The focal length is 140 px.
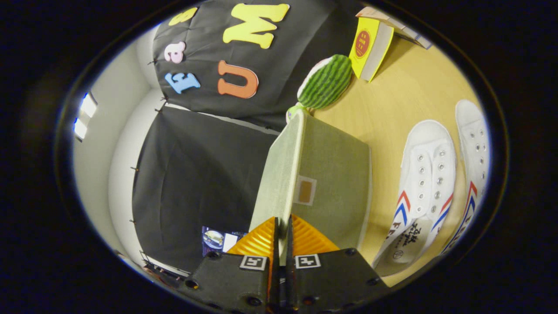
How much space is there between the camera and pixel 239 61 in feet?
2.092

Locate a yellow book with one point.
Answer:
[370, 48]

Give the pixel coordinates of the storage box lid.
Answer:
(279,175)

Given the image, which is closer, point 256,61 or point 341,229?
point 341,229

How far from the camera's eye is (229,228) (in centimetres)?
112.9

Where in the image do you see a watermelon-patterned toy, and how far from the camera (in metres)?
[327, 80], 0.378 metres

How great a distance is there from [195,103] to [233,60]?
86.8 centimetres

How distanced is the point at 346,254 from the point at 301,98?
21.97 inches

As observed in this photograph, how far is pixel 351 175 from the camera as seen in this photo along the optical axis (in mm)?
216

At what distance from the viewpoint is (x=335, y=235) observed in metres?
0.181

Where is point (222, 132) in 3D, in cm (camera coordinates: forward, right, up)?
(126.7, -58.0, 33.5)

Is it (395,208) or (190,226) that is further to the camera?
(190,226)

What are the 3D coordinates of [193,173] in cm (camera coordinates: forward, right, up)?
(117.8, -85.5, -12.2)

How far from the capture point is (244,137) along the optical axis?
1275 mm

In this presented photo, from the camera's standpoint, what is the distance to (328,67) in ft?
1.142

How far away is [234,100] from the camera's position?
3.448ft

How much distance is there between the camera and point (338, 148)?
21.1 centimetres

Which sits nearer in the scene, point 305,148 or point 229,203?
point 305,148

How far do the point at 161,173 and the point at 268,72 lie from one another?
147.1 cm

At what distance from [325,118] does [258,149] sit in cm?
83.2
